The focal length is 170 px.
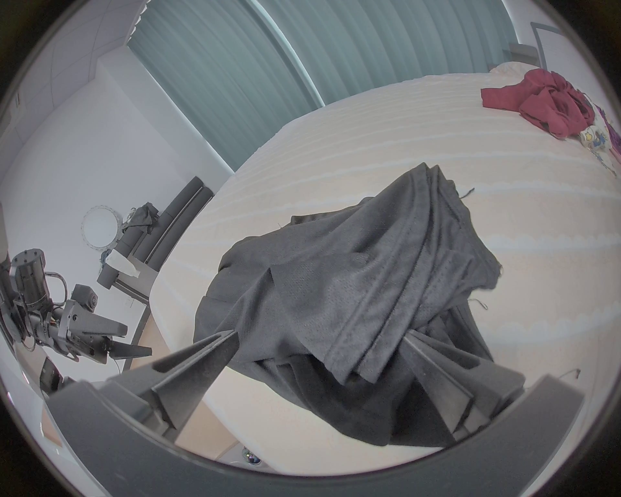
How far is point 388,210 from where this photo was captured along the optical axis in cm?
12.3

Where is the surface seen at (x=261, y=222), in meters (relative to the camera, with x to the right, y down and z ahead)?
(-0.091, -0.050, 0.305)

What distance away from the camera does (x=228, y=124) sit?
1.530 metres

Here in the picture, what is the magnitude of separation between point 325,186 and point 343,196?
54 millimetres

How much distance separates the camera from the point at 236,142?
68.40 inches

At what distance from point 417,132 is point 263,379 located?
1.414 ft

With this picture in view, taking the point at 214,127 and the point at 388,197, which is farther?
the point at 214,127

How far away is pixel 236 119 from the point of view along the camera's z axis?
1.468 metres

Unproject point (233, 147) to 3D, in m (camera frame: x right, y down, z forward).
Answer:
(-0.969, -1.287, 1.817)

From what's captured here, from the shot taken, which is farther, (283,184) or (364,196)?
(283,184)

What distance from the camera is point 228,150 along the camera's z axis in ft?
6.143

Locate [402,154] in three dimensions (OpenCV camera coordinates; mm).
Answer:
(148, -152, 227)

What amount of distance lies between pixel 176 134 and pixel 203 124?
0.356m

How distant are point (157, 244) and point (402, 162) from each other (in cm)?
214.8

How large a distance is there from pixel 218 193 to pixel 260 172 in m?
0.323

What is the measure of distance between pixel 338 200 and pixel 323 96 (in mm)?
1508

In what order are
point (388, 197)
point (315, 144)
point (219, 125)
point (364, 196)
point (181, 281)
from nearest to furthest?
point (388, 197), point (364, 196), point (181, 281), point (315, 144), point (219, 125)

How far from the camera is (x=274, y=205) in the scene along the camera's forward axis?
32.1cm

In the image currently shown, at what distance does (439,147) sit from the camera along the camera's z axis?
0.638ft

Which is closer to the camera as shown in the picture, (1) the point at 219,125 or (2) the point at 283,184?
(2) the point at 283,184

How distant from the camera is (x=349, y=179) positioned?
0.824 ft

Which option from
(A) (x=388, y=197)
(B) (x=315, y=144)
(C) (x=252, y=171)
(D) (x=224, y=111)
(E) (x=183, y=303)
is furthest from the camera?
(D) (x=224, y=111)

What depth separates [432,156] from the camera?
0.191 meters
